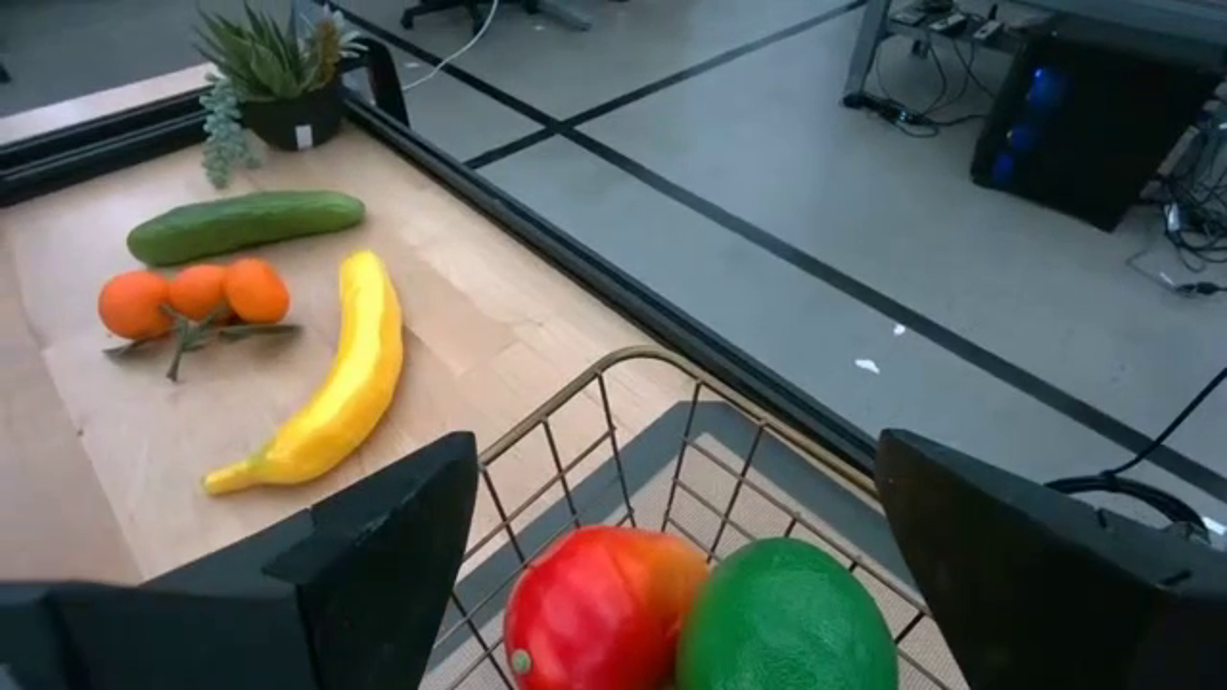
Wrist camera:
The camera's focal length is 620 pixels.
the cucumber or the banana in front = banana
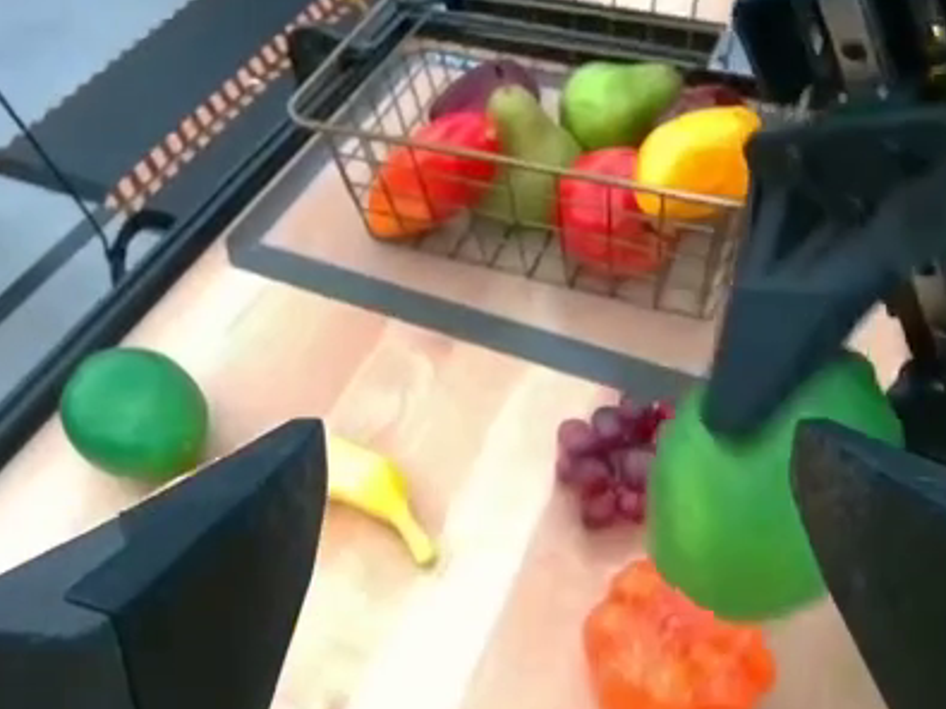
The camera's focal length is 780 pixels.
the green lime at (135, 401) or the green pear at (619, 97) in front = green lime
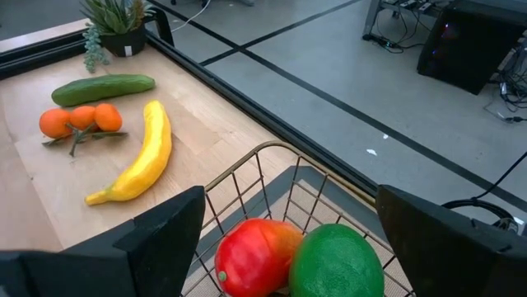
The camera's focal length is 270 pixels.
the red fruit at (257, 248) or the cucumber at (86, 90) in front = red fruit
